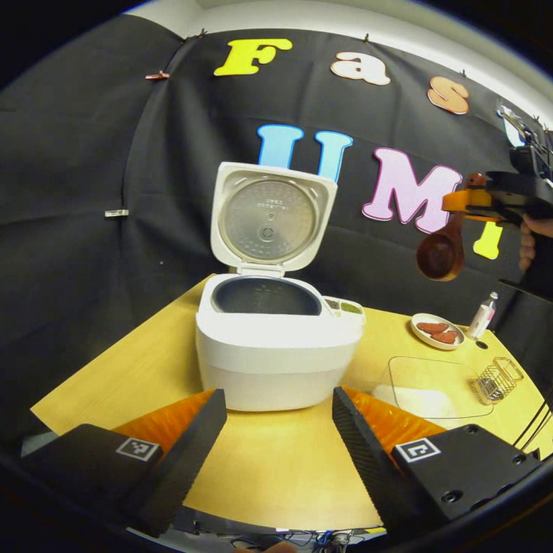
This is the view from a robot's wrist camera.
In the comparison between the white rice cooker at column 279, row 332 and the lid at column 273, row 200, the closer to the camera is the white rice cooker.
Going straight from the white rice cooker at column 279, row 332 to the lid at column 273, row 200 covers 31.5 cm.
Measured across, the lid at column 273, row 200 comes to 24.1 cm.
